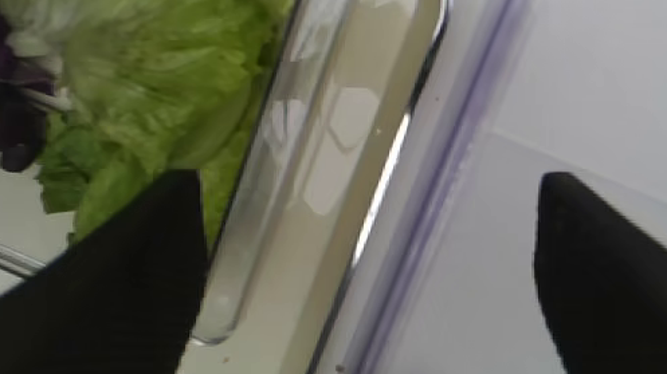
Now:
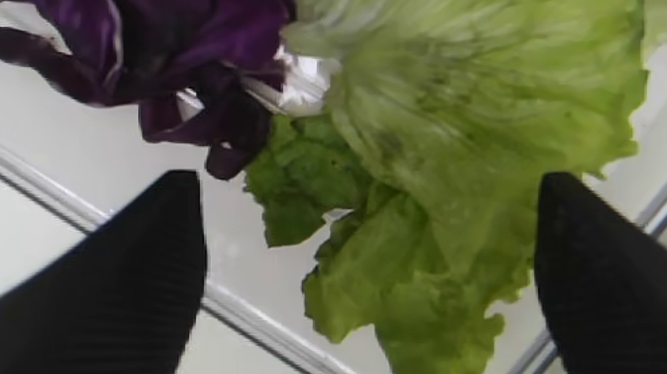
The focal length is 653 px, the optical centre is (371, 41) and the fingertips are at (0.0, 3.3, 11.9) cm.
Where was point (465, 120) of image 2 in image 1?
[146, 77]
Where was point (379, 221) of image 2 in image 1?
[107, 170]
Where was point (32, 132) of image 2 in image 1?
out of view
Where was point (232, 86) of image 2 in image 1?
[5, 96]
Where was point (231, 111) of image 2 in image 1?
[11, 118]
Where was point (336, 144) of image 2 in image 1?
[88, 124]
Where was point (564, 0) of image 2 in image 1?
out of view
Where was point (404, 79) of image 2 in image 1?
[102, 57]
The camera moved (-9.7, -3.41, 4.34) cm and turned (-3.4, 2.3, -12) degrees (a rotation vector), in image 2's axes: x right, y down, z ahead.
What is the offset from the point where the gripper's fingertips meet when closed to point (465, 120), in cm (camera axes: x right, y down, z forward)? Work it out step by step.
Match in image 1: (146, 77)
Lens distortion: small
With the camera's turn undone = (146, 77) rotated by (3.4, -2.3, 12) degrees = (118, -12)
Disparity in x = 118 − 465 = -347 px
Pixels from centre = 118 − 371 = -253 px
Depth = (focal length × move right − pixels from centre × move ahead) ÷ disparity = (653 × (-9.7) − (-253) × 4.34) ÷ (-347) = (-6334.1 − (-1098.02)) ÷ (-347) = -5236.08 ÷ (-347) = 15.1 cm
Right of the camera = (x − centre x) × depth ÷ focal length = (465 − 371) × 15.1 ÷ 653 = 2.2 cm
Down from the camera = (y − centre y) × depth ÷ focal length = (120 − 41) × 15.1 ÷ 653 = 1.8 cm
Offset = (right, down, depth) − fingertips = (2.2, 1.8, 15.1) − (0.0, 3.3, 11.9) = (2.2, -1.5, 3.2) cm
Would closing now pinch that exact spot? no
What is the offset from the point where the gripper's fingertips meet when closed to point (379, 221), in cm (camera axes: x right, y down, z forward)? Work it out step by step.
Match in image 1: (107, 170)
Lens distortion: small
With the camera's turn undone = (107, 170) rotated by (3.4, -2.3, 12) degrees = (61, 72)
Disparity in x = 61 − 379 = -318 px
Pixels from centre = 61 − 371 = -310 px
Depth = (focal length × move right − pixels from centre × move ahead) ÷ disparity = (653 × (-9.7) − (-310) × 4.34) ÷ (-318) = (-6334.1 − (-1345.4)) ÷ (-318) = -4988.7 ÷ (-318) = 15.7 cm
Right of the camera = (x − centre x) × depth ÷ focal length = (379 − 371) × 15.7 ÷ 653 = 0.2 cm
Down from the camera = (y − centre y) × depth ÷ focal length = (221 − 41) × 15.7 ÷ 653 = 4.3 cm
Offset = (right, down, depth) − fingertips = (0.2, 4.3, 15.7) − (0.0, 3.3, 11.9) = (0.2, 1.0, 3.8) cm
Would closing now pinch that exact spot? no
